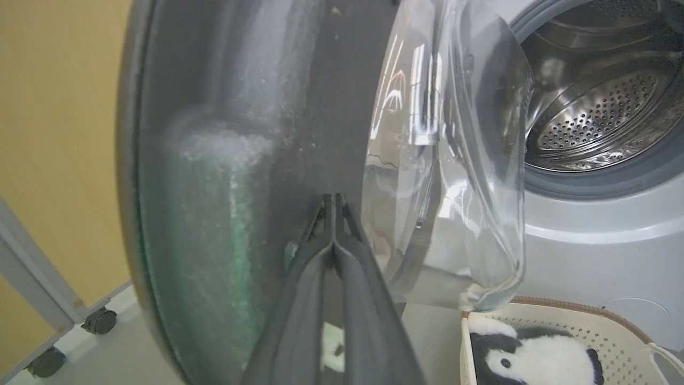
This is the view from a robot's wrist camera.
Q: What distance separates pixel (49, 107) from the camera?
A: 453 mm.
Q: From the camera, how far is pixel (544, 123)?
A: 710 mm.
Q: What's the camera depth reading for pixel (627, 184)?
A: 395 mm.
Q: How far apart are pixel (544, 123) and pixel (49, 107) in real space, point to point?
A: 1139 mm.
